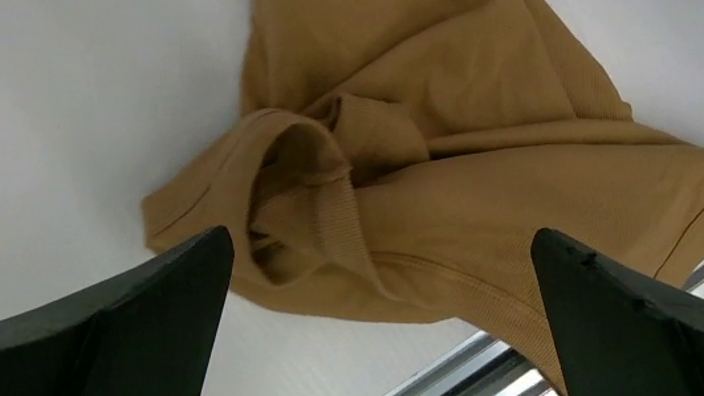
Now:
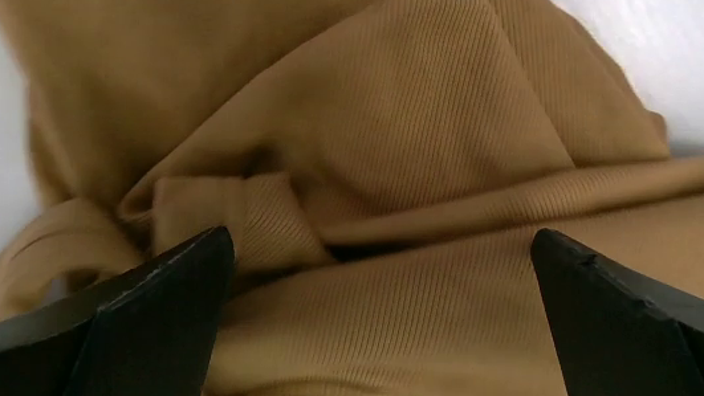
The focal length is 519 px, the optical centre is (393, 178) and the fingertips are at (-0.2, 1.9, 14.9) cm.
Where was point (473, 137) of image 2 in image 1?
[520, 93]
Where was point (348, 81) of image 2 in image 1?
[452, 53]
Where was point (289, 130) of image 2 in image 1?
[415, 80]
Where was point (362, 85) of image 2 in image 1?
[460, 56]
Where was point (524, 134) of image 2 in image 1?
[548, 95]
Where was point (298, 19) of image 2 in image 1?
[426, 18]
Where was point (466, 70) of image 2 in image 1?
[519, 57]
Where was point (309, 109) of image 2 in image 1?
[428, 67]
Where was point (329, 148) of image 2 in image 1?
[435, 93]
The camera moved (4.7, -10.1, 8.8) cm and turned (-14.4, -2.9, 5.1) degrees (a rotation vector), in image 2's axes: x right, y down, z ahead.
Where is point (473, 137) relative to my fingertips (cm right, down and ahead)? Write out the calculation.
Match in image 1: (520, 93)
Lens distortion: small
Without the rotation = (520, 93) rotated by (14.4, 2.9, -5.1) degrees = (545, -66)
Shift in y = -66 − 137 = -203 px
Pixels from centre = -66 − 178 = -244 px
Depth = (focal length × move down − pixels from centre × move ahead) / shift = (519 × (-10.1) − (-244) × 8.8) / (-203) = (-5241.9 − (-2147.2)) / (-203) = -3094.7 / (-203) = 15.2 cm
Right of the camera = (x − centre x) × depth / focal length = (473 − 393) × 15.2 / 519 = 2.3 cm
Down from the camera = (y − centre y) × depth / focal length = (137 − 178) × 15.2 / 519 = -1.2 cm
From the fingertips = (right, down, depth) − fingertips = (2.3, -1.2, 15.2) − (-0.2, 1.9, 14.9) = (2.5, -3.1, 0.3) cm
Between the fingers? no
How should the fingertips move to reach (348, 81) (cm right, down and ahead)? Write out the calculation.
Match in image 1: (452, 53)
Lens distortion: small
Without the rotation = (452, 53) rotated by (14.4, 2.9, -5.1) degrees = (467, -105)
Shift in y = -105 − 81 = -186 px
Pixels from centre = -105 − 178 = -283 px
Depth = (focal length × move down − pixels from centre × move ahead) / shift = (519 × (-10.1) − (-283) × 8.8) / (-186) = (-5241.9 − (-2490.4)) / (-186) = -2751.5 / (-186) = 14.8 cm
Right of the camera = (x − centre x) × depth / focal length = (348 − 393) × 14.8 / 519 = -1.3 cm
Down from the camera = (y − centre y) × depth / focal length = (81 − 178) × 14.8 / 519 = -2.8 cm
From the fingertips = (right, down, depth) − fingertips = (-1.3, -2.8, 14.8) − (-0.2, 1.9, 14.9) = (-1.1, -4.7, -0.1) cm
Between the fingers? no
